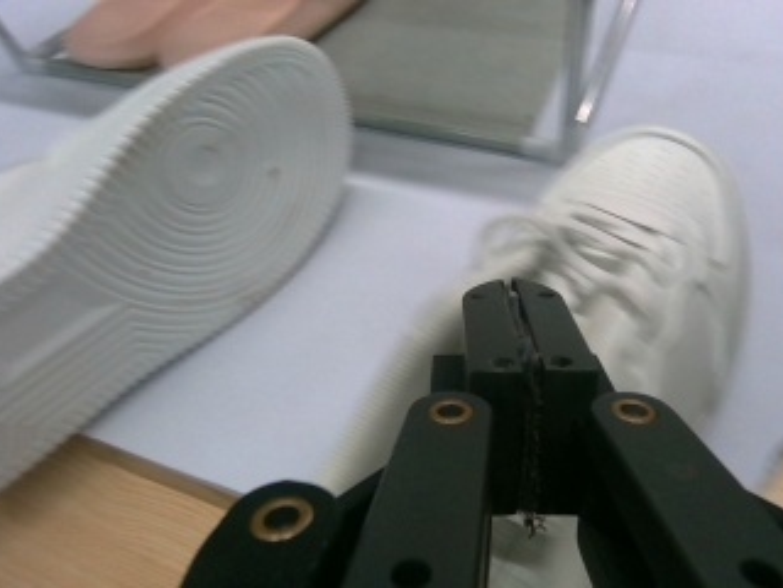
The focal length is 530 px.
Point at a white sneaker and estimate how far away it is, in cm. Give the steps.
Location: (118, 246)
Endpoints: (43, 160), (180, 351)
Span in the image = √((180 − 43)² + (351 − 160)²) = 235 px
Real span ≈ 9.8 cm
Distance from the camera = focal length × real span ÷ span in the image = 530 × 9.8 ÷ 235 = 22.1 cm
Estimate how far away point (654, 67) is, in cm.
37.1
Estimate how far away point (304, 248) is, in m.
0.290
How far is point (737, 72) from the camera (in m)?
0.359
